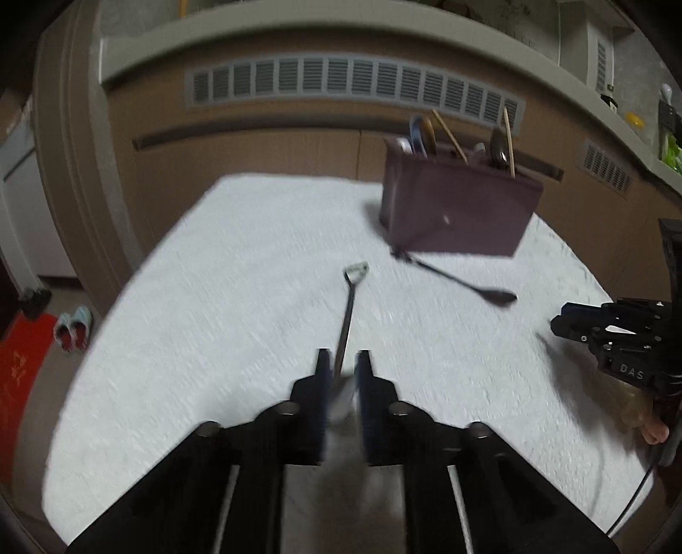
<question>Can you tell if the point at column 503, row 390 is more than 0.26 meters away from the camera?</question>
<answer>No.</answer>
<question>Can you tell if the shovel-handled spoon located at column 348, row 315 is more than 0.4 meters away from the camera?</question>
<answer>No.</answer>
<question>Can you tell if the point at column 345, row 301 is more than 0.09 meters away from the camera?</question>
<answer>Yes.</answer>
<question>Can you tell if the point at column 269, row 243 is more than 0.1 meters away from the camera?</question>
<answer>Yes.</answer>
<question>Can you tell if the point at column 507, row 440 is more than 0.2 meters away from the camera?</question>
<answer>No.</answer>
